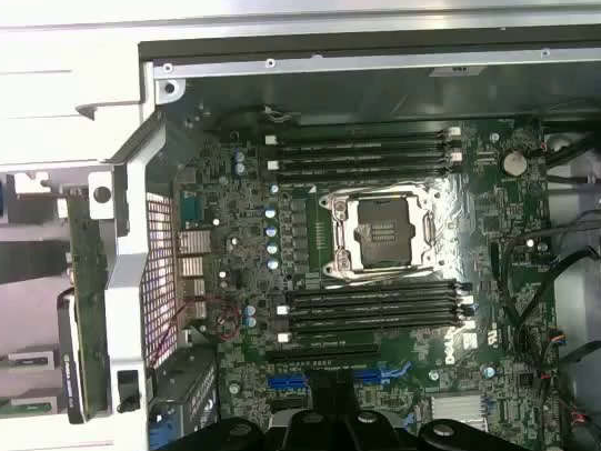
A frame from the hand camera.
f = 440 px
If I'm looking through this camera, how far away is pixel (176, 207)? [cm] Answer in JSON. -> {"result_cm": 33.4}
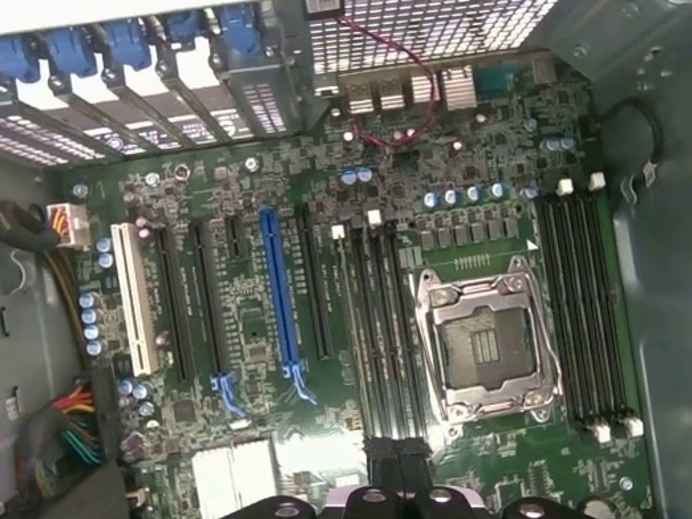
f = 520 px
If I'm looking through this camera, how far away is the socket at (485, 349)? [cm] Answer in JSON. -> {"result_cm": 31.4}
